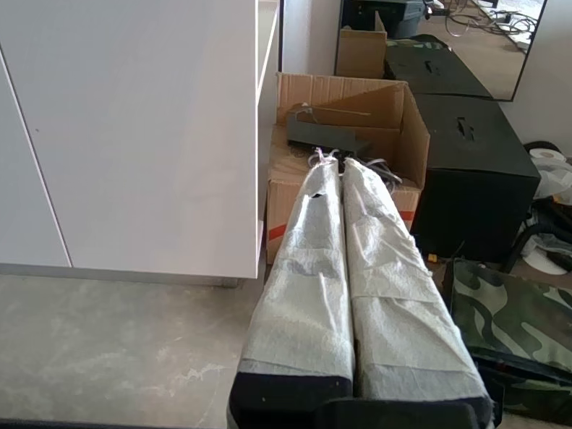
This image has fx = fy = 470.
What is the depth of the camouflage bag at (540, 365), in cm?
80.5
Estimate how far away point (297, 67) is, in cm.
126.3
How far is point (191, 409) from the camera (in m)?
0.795
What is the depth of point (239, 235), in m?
0.833
